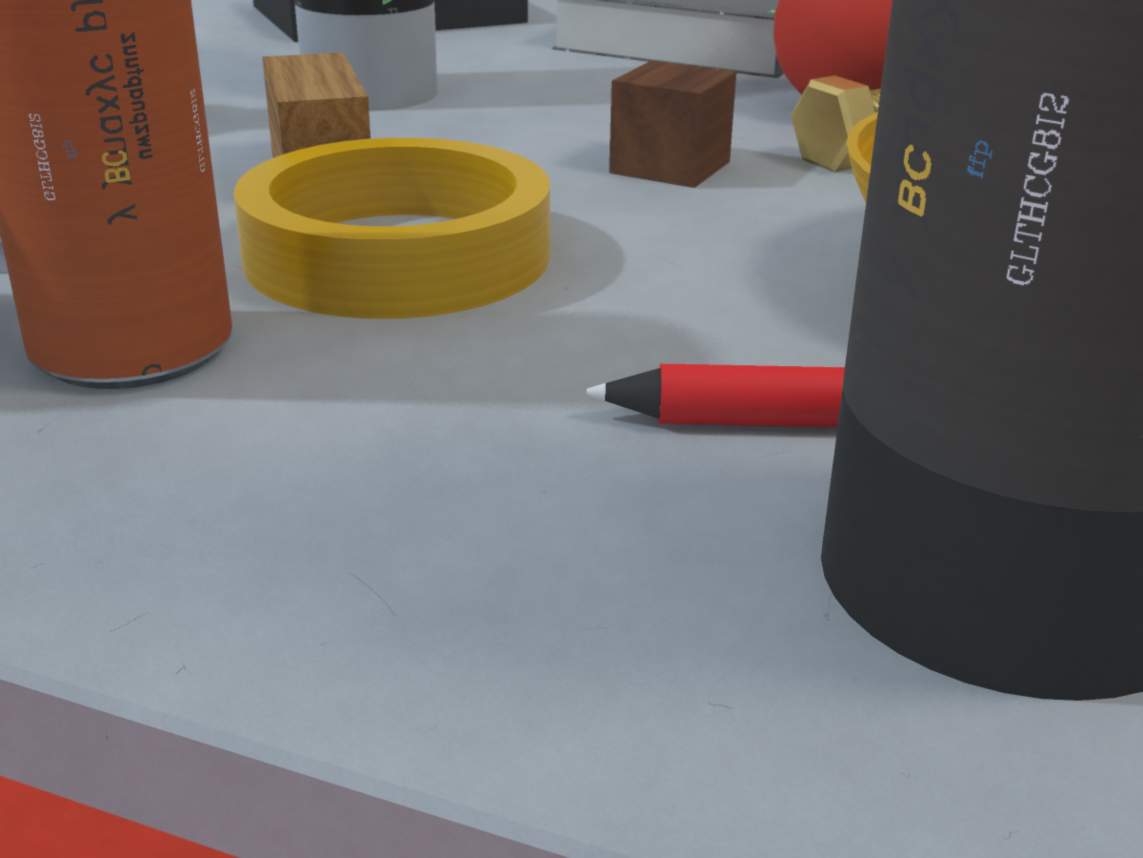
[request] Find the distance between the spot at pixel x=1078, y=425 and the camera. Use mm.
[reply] 205 mm
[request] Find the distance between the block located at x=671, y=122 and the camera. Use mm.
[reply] 466 mm
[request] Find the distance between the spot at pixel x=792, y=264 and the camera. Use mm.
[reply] 410 mm
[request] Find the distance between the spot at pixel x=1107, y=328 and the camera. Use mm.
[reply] 196 mm
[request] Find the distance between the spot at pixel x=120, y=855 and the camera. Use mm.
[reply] 1195 mm
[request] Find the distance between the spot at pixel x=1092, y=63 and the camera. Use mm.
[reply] 180 mm
